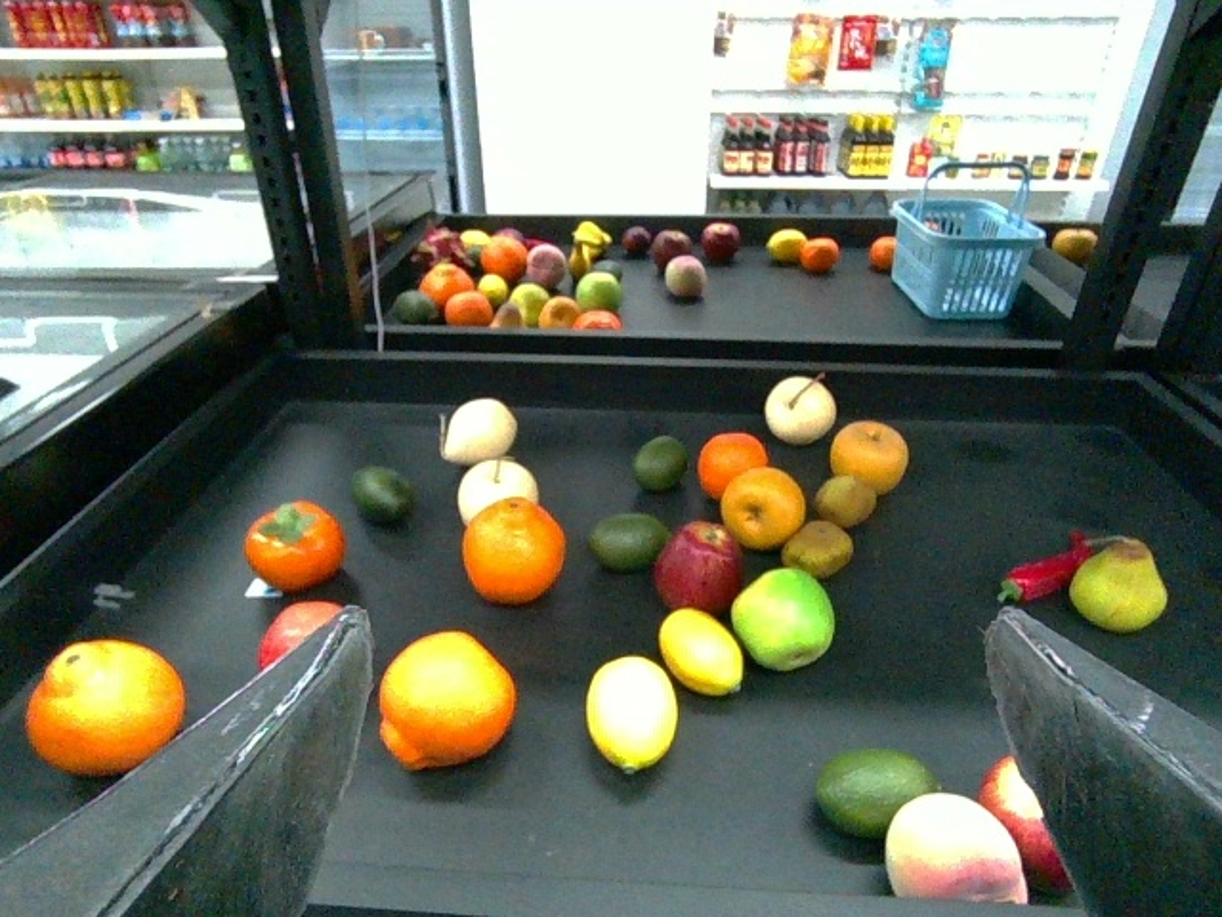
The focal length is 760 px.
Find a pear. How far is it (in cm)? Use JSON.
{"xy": [1117, 585], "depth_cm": 66.6}
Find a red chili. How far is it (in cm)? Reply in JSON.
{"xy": [1047, 570], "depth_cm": 72.5}
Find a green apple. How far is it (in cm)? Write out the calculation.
Location: (785, 618)
Opposite edges: (755, 579), (815, 660)
Span in pixels = sqrt((815 - 755)^2 + (660 - 579)^2) = 101 px
Physical span ≈ 8.2 cm
Depth = focal length * physical span / span in pixels = 760 * 8.2 / 101 = 61.7 cm
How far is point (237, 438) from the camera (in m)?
0.95
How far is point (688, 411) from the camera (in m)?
1.06
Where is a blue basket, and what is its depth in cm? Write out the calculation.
Location: (963, 247)
Opposite edges: (896, 241), (1043, 241)
Span in pixels = 1043 - 896 = 147 px
Physical span ≈ 27.8 cm
Depth = focal length * physical span / span in pixels = 760 * 27.8 / 147 = 143.7 cm
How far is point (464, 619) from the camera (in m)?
0.70
